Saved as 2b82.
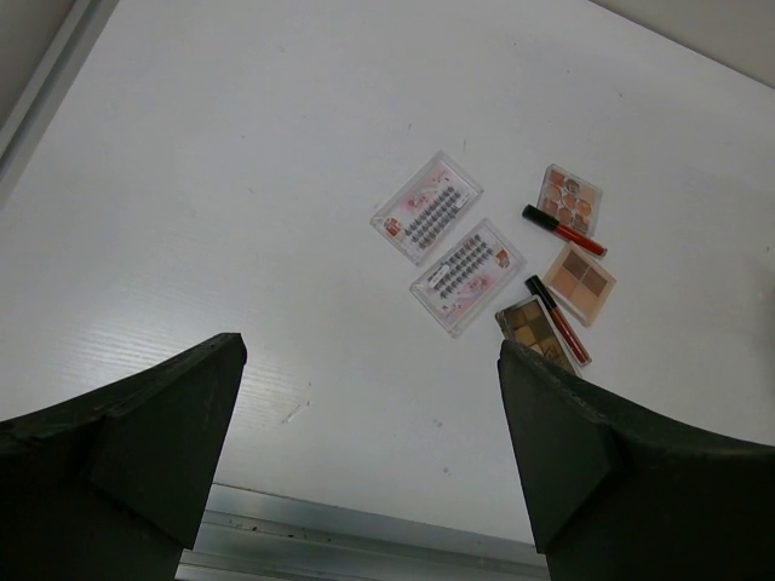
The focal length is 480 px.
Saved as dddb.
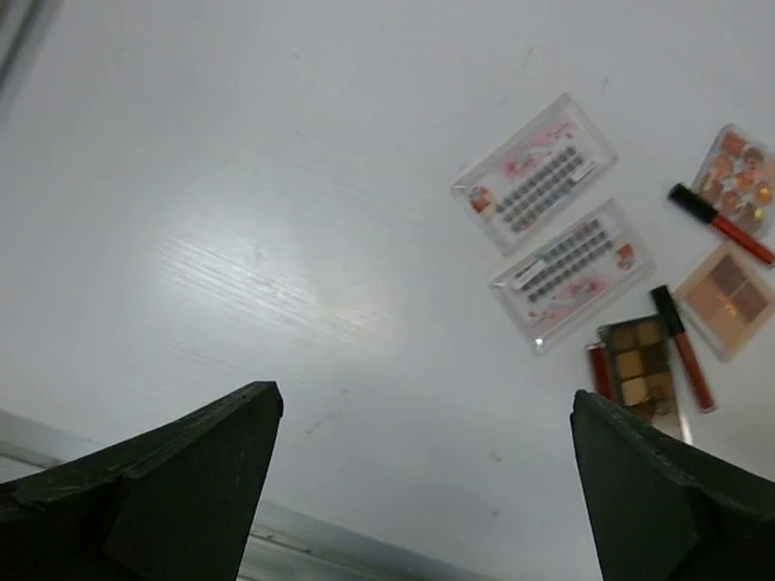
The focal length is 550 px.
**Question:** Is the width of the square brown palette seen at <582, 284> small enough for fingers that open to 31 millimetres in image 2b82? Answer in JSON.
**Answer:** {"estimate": false}

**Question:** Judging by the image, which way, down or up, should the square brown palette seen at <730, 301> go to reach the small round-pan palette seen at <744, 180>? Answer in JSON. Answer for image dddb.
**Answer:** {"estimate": "up"}

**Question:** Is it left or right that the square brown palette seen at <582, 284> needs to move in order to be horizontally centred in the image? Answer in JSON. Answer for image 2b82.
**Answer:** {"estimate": "left"}

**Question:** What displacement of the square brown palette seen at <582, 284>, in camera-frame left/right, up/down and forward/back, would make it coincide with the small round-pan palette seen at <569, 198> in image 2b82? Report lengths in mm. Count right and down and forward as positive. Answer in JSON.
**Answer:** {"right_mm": -3, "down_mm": -98, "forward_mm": 29}

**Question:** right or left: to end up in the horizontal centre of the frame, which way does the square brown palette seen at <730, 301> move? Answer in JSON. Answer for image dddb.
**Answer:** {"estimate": "left"}

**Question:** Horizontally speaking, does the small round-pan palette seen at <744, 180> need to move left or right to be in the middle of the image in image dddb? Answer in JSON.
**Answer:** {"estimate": "left"}

